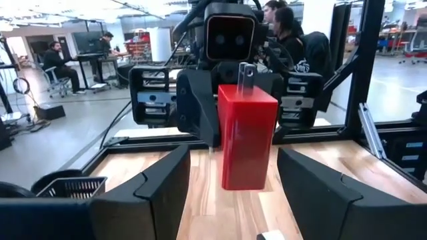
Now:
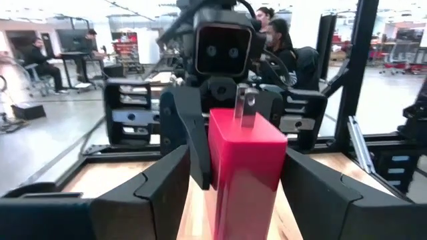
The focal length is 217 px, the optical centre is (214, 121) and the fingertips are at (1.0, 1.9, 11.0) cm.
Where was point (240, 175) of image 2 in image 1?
[242, 128]
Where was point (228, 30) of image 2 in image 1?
[234, 20]
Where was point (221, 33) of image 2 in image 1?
[228, 23]
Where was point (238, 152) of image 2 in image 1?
[240, 110]
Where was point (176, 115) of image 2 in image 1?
[191, 93]
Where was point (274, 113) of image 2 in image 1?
[275, 91]
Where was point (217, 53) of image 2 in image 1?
[225, 41]
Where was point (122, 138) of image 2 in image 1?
[145, 117]
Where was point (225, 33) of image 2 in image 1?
[232, 23]
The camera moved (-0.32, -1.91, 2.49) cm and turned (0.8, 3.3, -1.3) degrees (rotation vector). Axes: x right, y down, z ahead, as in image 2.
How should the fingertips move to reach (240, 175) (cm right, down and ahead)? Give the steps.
Match in image 1: (242, 128)
Lens distortion: small
Without the rotation = (242, 128) rotated by (-0.8, -3.3, 1.3) degrees = (229, 131)
Shift in y = 131 - 175 = -44 px
Pixels from centre = 131 - 121 = 10 px
Depth = (focal length × move down - pixels from centre × move ahead) / shift = (217 × (-1.91) - 10 × 2.49) / (-44) = (-414.47 - 24.9) / (-44) = -439.37 / (-44) = 10.0 cm
Right of the camera = (x - centre x) × depth / focal length = (240 - 214) × 10.0 / 217 = 1.2 cm
Down from the camera = (y - centre y) × depth / focal length = (175 - 121) × 10.0 / 217 = 2.5 cm
From the fingertips = (right, down, depth) - fingertips = (1.2, 2.5, 10.0) - (1.0, 1.9, 11.0) = (0.2, 0.6, -1.0) cm
Is that point where the fingertips would close? yes
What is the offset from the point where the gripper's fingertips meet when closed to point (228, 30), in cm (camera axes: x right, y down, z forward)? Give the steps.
Match in image 1: (234, 20)
Lens distortion: small
Without the rotation = (234, 20) rotated by (-0.8, -3.3, 1.3) degrees = (224, 24)
Shift in y = 24 - 30 = -6 px, too small to triangulate
Depth by eye ≈ 17.3 cm
Right of the camera = (x - centre x) × depth / focal length = (228 - 214) × 17.3 / 217 = 1.1 cm
Down from the camera = (y - centre y) × depth / focal length = (30 - 121) × 17.3 / 217 = -7.3 cm
From the fingertips = (right, down, depth) - fingertips = (1.1, -7.3, 17.3) - (1.0, 1.9, 11.0) = (0.1, -9.2, 6.3) cm
Is that point where the fingertips would close? no
